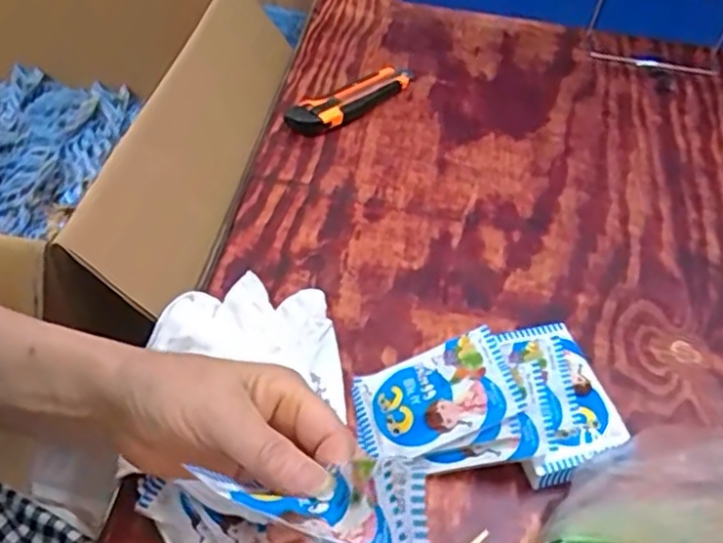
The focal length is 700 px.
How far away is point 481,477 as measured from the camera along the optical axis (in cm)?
45.5

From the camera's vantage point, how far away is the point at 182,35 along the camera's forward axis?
784 millimetres

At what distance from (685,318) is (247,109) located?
0.423m

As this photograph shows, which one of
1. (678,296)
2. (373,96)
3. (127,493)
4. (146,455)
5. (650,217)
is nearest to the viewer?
(146,455)

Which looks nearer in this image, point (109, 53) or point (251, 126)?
point (251, 126)

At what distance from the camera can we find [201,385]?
1.037 feet

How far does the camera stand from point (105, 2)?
2.600 ft

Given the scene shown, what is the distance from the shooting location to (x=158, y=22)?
2.580 ft

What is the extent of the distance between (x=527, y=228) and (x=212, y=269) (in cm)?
27.3

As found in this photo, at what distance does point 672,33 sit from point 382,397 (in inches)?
24.54

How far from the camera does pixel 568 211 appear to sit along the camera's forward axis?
2.066 feet

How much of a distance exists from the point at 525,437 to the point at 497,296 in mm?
144

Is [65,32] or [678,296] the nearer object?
[678,296]

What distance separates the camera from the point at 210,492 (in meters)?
0.387

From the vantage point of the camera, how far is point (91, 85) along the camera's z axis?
2.804 ft

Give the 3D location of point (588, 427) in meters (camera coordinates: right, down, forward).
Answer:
(0.147, 0.100, 0.455)

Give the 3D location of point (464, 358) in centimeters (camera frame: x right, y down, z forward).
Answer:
(6.9, 5.8, 46.7)

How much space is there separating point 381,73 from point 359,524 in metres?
0.546

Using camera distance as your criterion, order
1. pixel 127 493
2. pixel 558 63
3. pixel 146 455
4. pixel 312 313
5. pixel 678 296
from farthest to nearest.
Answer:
pixel 558 63, pixel 678 296, pixel 312 313, pixel 127 493, pixel 146 455

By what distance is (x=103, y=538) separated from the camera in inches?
15.93

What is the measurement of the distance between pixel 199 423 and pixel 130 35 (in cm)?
64.2

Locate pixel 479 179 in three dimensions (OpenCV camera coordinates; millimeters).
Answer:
(109, -85, 648)

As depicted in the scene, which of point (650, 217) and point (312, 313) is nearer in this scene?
point (312, 313)
